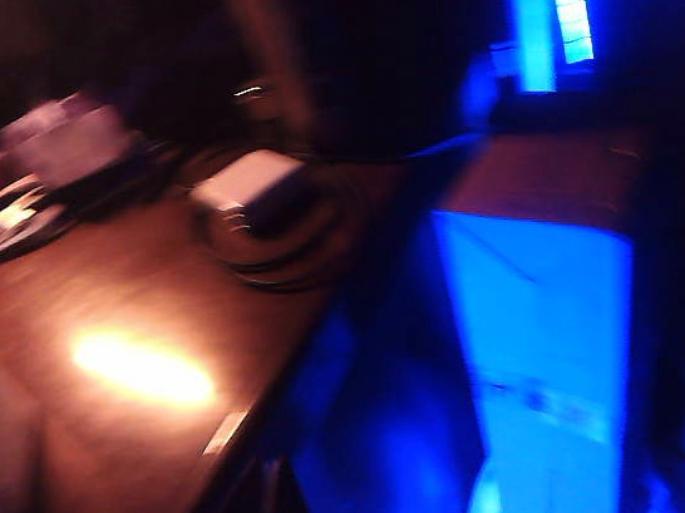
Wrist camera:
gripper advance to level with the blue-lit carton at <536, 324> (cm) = 26
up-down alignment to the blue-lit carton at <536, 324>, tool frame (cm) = 18 down
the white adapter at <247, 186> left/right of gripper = left
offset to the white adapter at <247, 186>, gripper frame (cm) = 7 left; 14 down; 41 forward
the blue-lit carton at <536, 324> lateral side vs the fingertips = right
